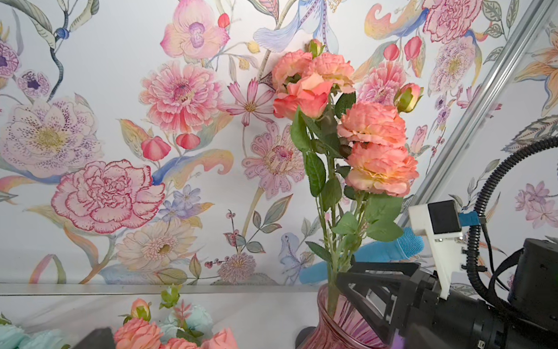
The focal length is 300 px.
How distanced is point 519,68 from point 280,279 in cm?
75.1

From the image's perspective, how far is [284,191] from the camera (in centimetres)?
63.3

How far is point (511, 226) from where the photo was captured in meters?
0.709

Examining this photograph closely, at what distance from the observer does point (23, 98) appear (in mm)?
363

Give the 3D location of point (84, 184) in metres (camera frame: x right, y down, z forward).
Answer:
(-0.298, 0.014, 0.440)

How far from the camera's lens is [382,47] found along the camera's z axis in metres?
0.594

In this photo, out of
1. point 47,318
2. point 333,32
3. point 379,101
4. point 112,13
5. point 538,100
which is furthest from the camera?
point 538,100

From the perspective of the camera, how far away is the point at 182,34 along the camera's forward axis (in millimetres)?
420

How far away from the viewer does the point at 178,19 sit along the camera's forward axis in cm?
40.9

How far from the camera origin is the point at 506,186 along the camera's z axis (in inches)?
28.79

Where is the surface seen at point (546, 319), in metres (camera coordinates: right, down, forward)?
(0.219, 0.112, 0.260)

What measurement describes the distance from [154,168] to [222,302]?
28.8 cm

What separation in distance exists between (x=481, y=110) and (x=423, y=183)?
216mm

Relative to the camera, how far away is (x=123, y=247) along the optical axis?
1.683 ft

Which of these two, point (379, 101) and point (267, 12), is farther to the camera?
point (379, 101)

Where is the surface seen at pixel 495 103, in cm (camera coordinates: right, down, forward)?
(53.5, -16.4, 78.1)

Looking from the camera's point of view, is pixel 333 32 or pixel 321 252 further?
pixel 333 32

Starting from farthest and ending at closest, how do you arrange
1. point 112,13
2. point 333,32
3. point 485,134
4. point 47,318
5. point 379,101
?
point 485,134
point 379,101
point 333,32
point 47,318
point 112,13

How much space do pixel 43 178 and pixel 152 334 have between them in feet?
0.874

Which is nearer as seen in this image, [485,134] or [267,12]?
[267,12]

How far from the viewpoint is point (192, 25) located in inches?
16.56

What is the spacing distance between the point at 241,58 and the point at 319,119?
0.546ft

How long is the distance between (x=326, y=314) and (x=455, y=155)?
2.137ft
